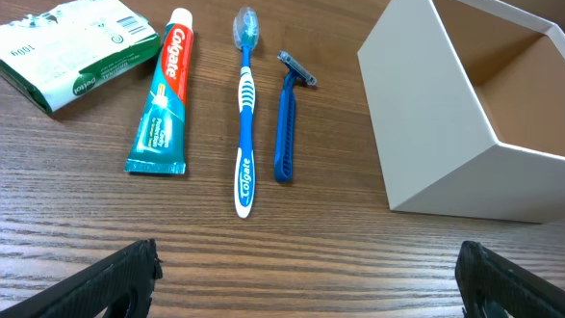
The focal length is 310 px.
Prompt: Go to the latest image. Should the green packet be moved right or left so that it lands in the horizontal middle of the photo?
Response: right

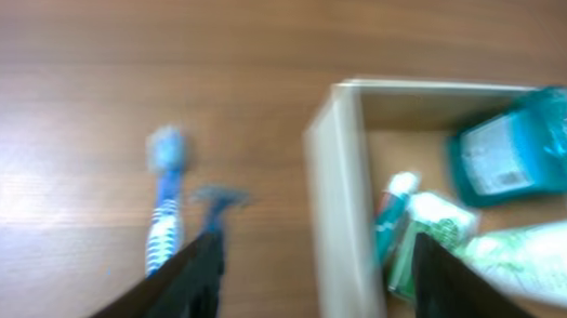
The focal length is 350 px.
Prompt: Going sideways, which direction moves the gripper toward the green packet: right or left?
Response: right

